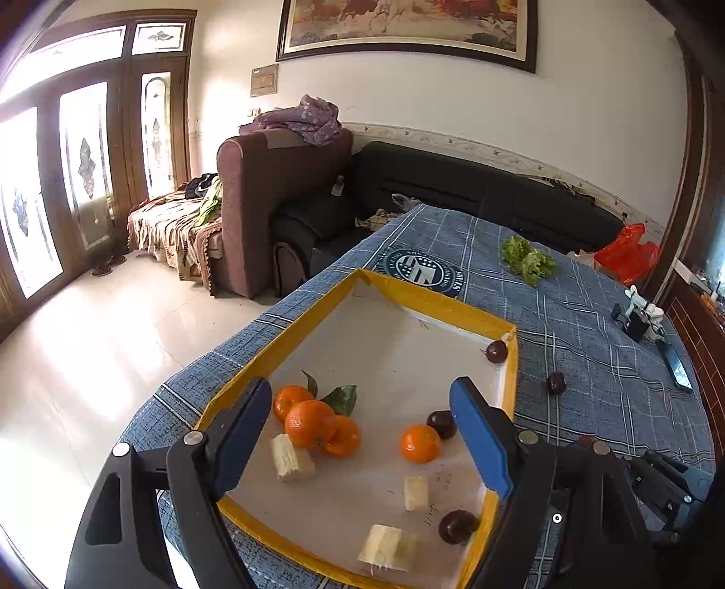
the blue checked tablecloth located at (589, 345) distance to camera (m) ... 0.343
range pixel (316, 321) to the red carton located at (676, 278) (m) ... no red carton visible
